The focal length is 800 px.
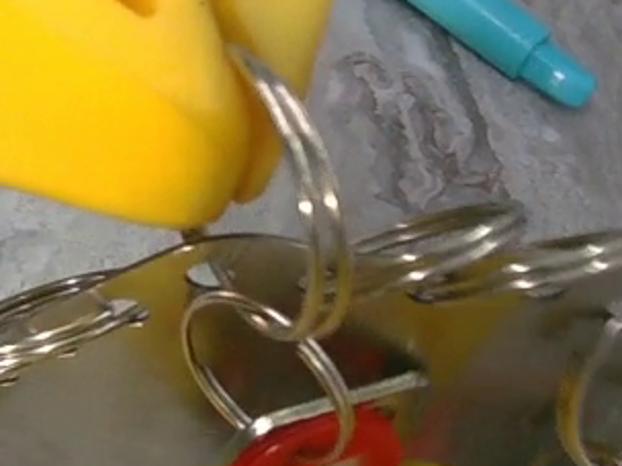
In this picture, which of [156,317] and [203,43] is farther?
[156,317]

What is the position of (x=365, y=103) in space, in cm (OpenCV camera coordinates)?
(2.6, -6.4, 39.4)

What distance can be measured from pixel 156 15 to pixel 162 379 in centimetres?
5.9

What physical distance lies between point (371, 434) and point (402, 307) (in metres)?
0.01

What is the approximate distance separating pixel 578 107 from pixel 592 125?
14mm

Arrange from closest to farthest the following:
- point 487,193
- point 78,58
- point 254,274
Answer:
1. point 78,58
2. point 254,274
3. point 487,193

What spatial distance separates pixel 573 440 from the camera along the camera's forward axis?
0.10 metres

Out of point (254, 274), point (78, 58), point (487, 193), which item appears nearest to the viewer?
point (78, 58)

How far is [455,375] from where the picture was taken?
0.09 metres

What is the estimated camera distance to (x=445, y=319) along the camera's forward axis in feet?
0.29

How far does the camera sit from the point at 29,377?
10.3cm

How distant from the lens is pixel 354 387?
0.09 m

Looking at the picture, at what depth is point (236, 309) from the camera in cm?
8.8

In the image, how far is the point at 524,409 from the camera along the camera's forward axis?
10.0 centimetres

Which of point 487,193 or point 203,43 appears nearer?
point 203,43

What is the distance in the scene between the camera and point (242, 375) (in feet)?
0.31

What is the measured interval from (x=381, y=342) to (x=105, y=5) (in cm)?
5.2

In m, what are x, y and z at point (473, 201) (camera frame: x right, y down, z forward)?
(0.075, -0.015, 0.371)

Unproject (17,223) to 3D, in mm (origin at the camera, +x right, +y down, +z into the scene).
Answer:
(-112, -4, 302)

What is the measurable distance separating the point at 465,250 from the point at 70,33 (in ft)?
0.17

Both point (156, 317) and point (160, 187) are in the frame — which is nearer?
point (160, 187)

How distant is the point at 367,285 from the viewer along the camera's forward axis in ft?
0.28

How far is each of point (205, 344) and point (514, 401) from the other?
38mm
